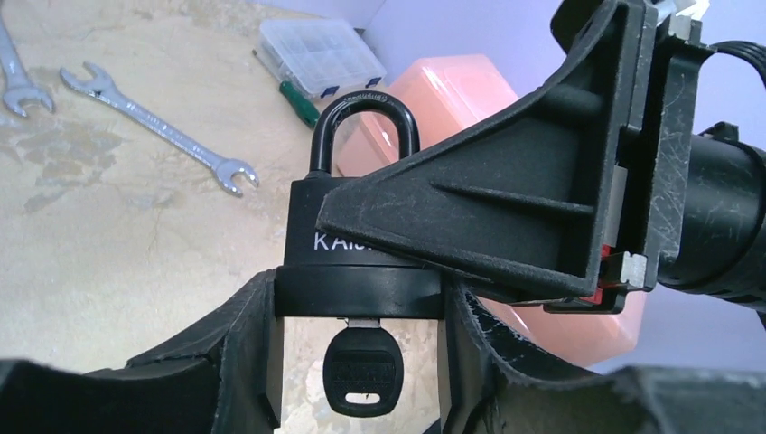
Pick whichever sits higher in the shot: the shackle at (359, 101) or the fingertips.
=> In the shot, the shackle at (359, 101) appears higher than the fingertips.
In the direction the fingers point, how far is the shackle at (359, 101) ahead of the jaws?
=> Roughly 5.7 cm.
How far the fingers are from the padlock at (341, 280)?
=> The gap is 2.7 cm.
